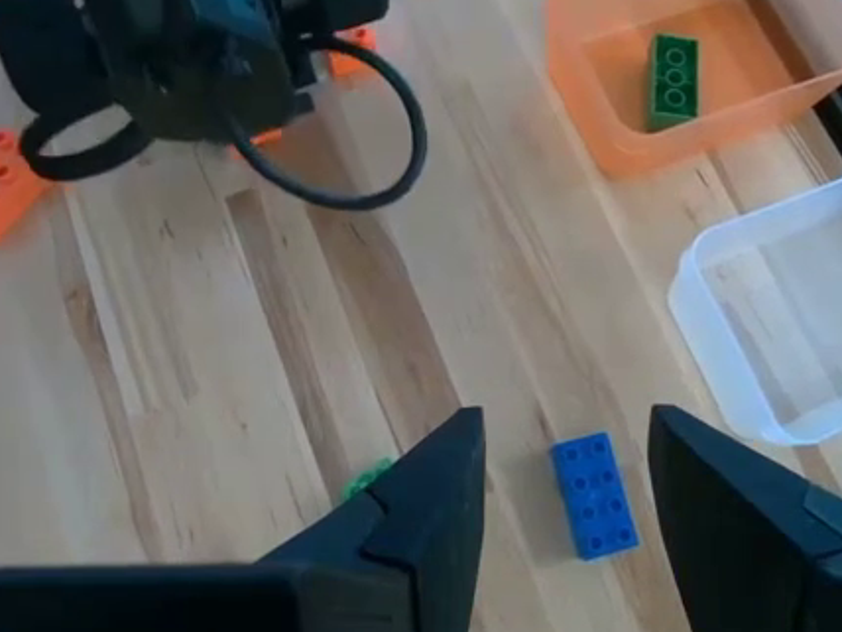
Input: Suppose the wrist-camera picture is spun 180 degrees. Of the blue block at [595, 497] or the green block at [671, 79], which ends up closer to the image's bottom?
Output: The green block
Input: From the wrist camera's view, which side of the green block at [671, 79] faces toward the gripper: left or right?
Output: Left
